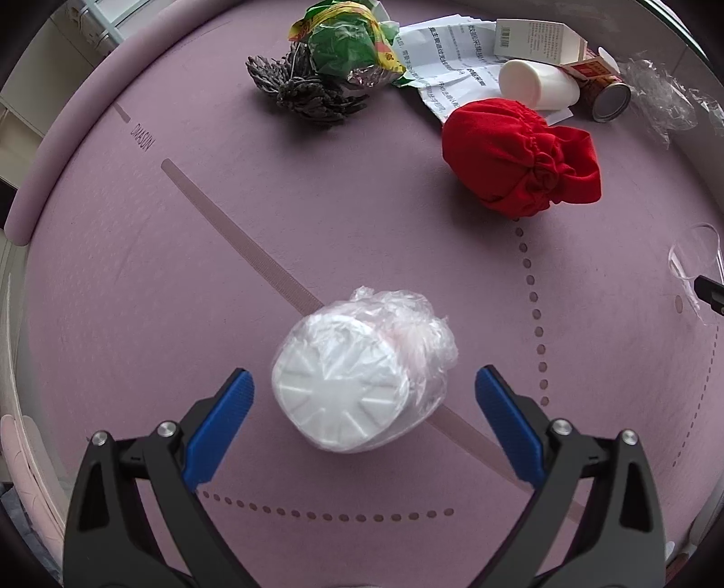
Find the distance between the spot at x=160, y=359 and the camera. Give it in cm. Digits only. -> 17.1
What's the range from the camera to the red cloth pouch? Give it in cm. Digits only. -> 11.0
